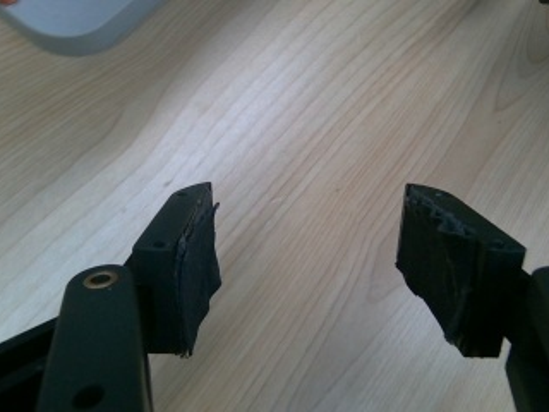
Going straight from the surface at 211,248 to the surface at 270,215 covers 5.8 centimeters.
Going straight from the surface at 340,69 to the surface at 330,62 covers 0.6 centimeters.
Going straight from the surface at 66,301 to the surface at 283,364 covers 9.8 centimeters.
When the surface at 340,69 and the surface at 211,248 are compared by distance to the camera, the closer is the surface at 211,248.
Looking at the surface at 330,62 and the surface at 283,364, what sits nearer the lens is the surface at 283,364.
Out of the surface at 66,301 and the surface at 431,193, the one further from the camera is the surface at 431,193.
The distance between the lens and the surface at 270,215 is 15.6 centimeters.
